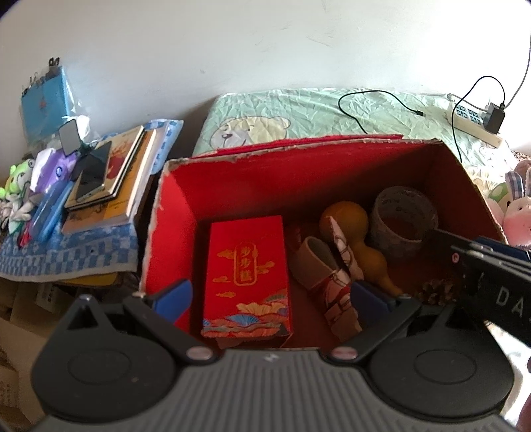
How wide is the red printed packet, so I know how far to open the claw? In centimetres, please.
~8.1 cm.
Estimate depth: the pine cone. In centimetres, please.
~20.9 cm.
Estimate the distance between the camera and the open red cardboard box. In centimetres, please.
~21.4 cm.
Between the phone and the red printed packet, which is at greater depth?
The phone.
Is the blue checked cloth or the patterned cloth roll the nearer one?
The patterned cloth roll.
